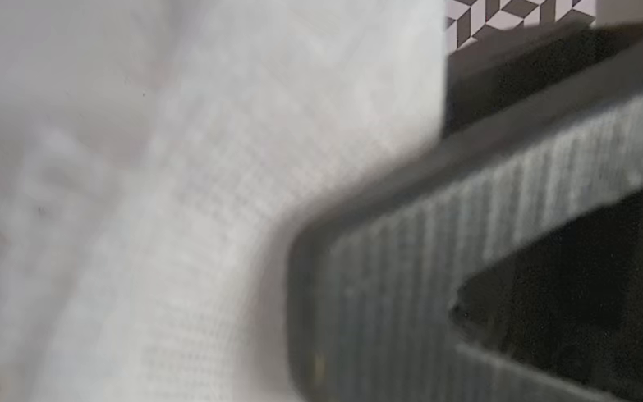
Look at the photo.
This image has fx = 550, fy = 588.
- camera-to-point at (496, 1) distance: 689 millimeters.
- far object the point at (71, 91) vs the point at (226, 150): The point at (71, 91).
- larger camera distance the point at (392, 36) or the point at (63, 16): The point at (63, 16).
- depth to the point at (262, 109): 56 millimeters.
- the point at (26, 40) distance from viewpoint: 324 millimeters.
